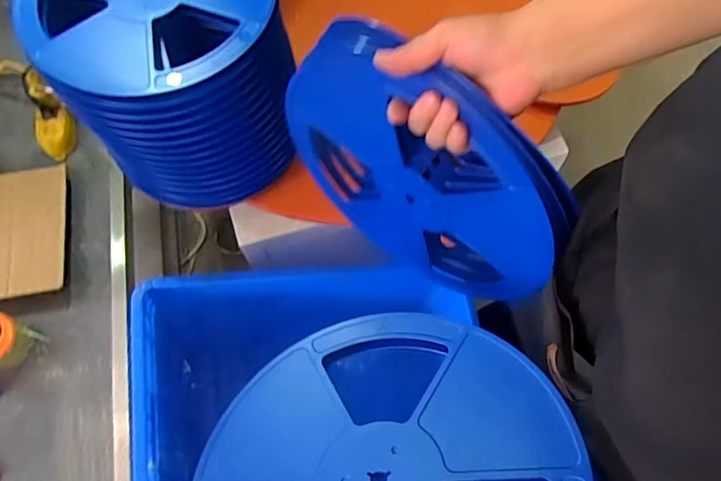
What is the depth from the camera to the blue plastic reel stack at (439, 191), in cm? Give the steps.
Edge pixels: (297, 68), (556, 263)
Actual size parallel to the image plane ≈ 35.1 cm
Apparent size = √((556 - 297)² + (263 - 68)²) = 324 px
Focal length ≈ 500 px
Depth = focal length · actual size / apparent size = 500 · 35.1 / 324 = 54.2 cm
